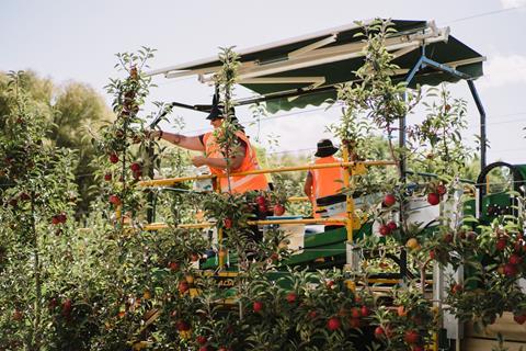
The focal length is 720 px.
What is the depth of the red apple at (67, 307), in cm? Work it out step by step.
Edge pixels: (67, 298), (67, 315)
True span ≈ 14.3 cm
Span in the image = 315 - 298 = 17 px
Distance from the camera = focal length × true span / span in the image = 720 × 14.3 / 17 = 605.6 cm
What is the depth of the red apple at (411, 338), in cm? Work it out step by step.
Edge pixels: (404, 337), (419, 337)
True span ≈ 9.2 cm
Span in the image = 419 - 404 = 15 px
Distance from the camera = focal length × true span / span in the image = 720 × 9.2 / 15 = 441.6 cm
